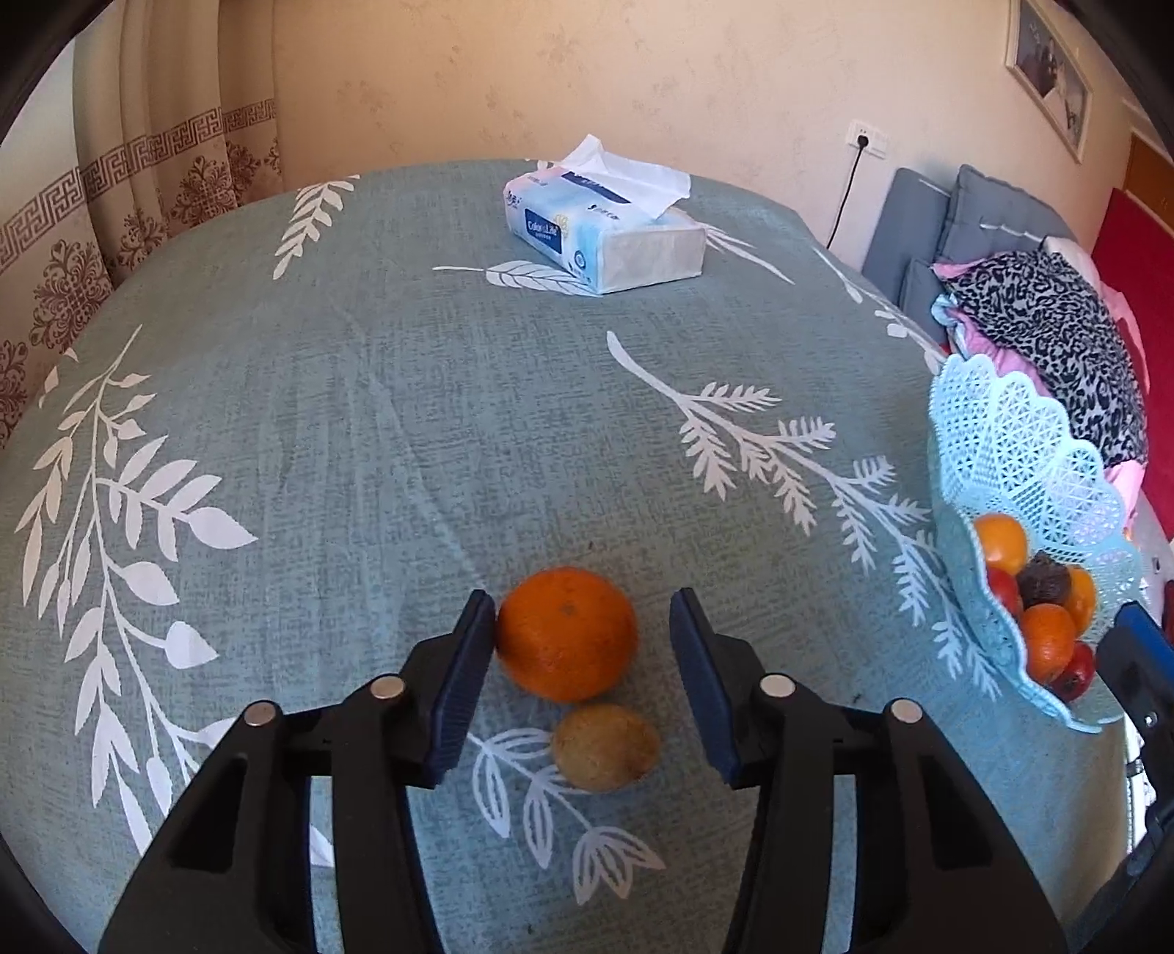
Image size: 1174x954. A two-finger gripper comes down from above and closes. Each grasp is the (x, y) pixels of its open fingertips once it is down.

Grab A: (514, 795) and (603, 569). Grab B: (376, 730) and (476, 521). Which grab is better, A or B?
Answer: A

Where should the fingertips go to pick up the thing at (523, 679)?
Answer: [[421, 638], [715, 708]]

